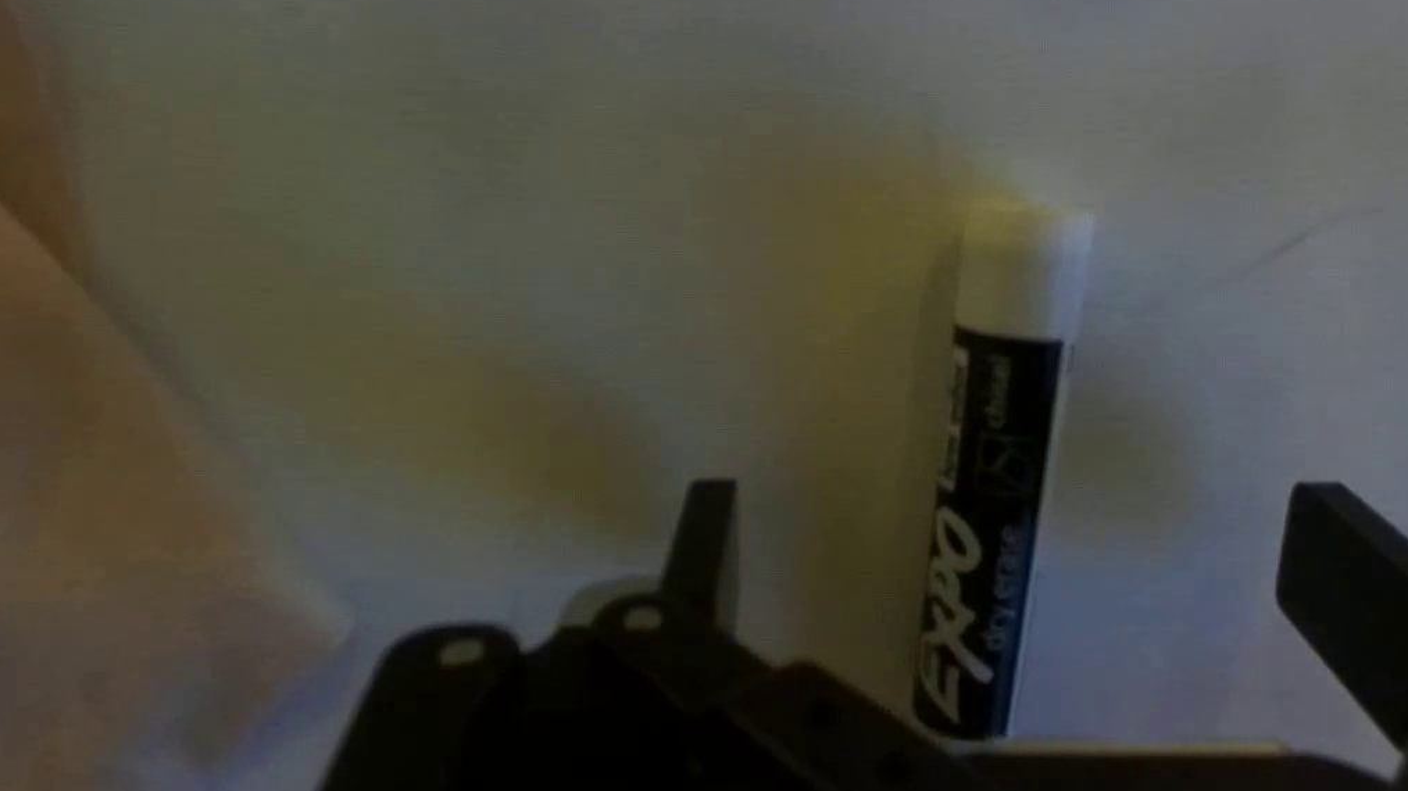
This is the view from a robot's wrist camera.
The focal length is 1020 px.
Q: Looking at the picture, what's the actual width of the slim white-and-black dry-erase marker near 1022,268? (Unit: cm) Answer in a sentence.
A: To grasp the slim white-and-black dry-erase marker near 1022,268, the gripper must open about 1.5cm.
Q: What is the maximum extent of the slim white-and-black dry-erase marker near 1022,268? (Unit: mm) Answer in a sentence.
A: The object referred to as the slim white-and-black dry-erase marker near 1022,268 is roughly 85mm long.
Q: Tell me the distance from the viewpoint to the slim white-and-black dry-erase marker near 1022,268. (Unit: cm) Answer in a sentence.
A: The slim white-and-black dry-erase marker near 1022,268 is at a depth of 14.8cm.
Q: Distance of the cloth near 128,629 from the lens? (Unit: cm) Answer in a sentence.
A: Relative to the camera, the cloth near 128,629 sits at a depth of 16.1cm.
